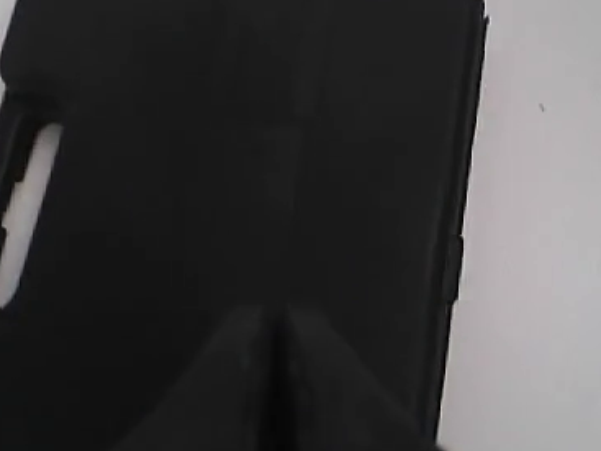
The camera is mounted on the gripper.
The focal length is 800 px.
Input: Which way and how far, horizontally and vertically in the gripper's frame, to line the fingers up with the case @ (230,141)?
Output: left 1.3 cm; down 3.3 cm
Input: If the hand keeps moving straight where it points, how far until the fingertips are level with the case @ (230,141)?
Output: 22.6 cm
